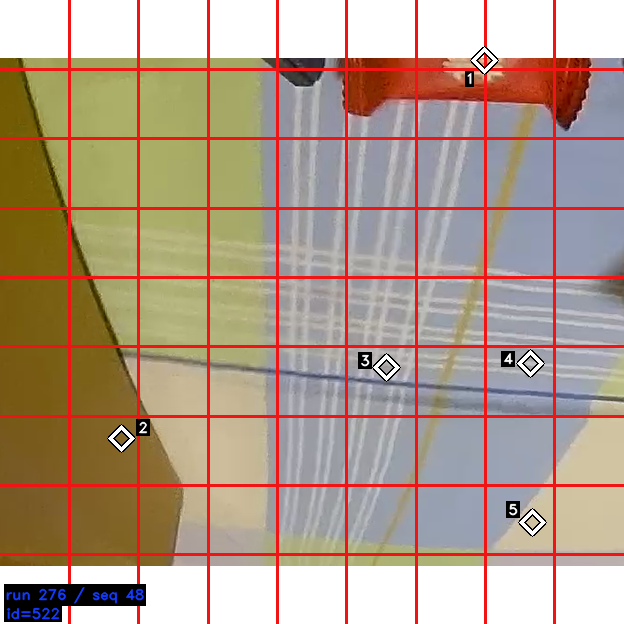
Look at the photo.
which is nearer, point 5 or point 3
Point 3 is nearer.

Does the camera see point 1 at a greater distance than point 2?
No

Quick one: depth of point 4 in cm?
The camera is 26.7 centimeters from point 4.

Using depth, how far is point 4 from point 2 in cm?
Roughly 17.9 centimeters.

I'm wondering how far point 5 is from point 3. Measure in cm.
Looks like 17.7 centimeters.

